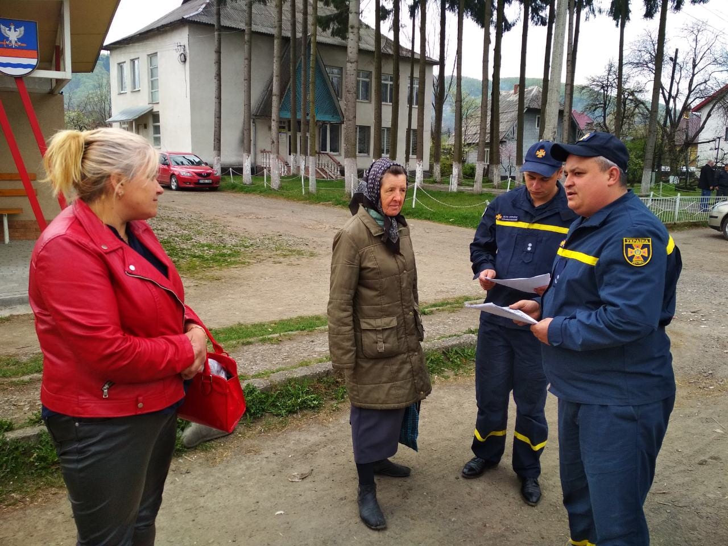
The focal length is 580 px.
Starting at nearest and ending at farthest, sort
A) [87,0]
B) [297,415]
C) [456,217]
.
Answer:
1. [297,415]
2. [87,0]
3. [456,217]

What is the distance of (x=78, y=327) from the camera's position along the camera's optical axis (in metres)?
1.88

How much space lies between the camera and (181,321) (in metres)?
2.29

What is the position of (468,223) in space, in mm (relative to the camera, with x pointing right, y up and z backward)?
(3033, 1430, -16875)

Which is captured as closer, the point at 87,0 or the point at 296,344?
the point at 296,344

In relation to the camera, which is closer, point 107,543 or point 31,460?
point 107,543

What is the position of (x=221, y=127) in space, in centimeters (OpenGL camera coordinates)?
(-738, 753, -3008)

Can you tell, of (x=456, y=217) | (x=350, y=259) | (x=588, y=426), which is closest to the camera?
(x=588, y=426)

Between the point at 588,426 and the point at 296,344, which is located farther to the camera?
the point at 296,344

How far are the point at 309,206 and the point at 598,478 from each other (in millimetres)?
18014

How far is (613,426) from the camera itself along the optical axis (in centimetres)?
244

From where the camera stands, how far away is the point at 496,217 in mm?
3846

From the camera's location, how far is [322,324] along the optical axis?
674 centimetres

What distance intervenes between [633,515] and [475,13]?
27445 mm

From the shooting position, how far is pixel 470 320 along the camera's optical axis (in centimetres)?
702

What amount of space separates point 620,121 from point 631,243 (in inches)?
1278

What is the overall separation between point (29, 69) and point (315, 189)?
16206 millimetres

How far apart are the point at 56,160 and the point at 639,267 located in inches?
86.6

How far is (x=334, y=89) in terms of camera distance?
33469mm

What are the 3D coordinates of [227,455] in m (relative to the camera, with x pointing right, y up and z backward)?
(-0.92, -1.24, -3.93)

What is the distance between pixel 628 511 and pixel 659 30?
2712 centimetres

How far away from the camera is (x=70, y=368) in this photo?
6.56ft

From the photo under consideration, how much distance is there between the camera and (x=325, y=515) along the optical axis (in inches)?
131
